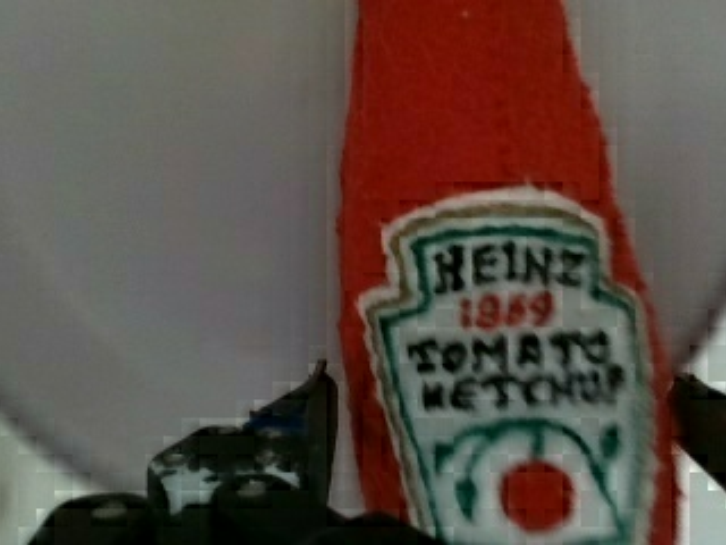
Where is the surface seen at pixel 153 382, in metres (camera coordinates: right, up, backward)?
(-0.059, -0.031, -0.198)

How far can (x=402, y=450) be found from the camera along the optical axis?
15.3cm

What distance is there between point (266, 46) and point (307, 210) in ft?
0.154

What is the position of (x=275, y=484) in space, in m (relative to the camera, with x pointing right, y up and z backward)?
(-0.013, -0.031, -0.102)

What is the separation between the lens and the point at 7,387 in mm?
195

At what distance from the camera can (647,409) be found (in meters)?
0.152

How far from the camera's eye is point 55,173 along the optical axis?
196 millimetres

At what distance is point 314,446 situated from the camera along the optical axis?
122 mm

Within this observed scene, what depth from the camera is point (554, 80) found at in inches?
6.25

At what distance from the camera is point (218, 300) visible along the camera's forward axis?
199mm

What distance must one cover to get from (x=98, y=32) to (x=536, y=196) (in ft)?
0.421

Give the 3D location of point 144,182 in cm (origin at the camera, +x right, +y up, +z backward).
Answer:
(-6.1, 2.5, -19.7)

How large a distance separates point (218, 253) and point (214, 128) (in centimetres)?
3.5

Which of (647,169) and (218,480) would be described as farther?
(647,169)

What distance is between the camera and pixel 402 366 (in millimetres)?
154

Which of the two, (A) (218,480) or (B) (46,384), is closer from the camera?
(A) (218,480)

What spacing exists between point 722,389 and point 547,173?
9.5 centimetres

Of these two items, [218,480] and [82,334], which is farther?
[82,334]

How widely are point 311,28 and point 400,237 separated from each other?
76 mm

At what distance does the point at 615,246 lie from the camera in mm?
155
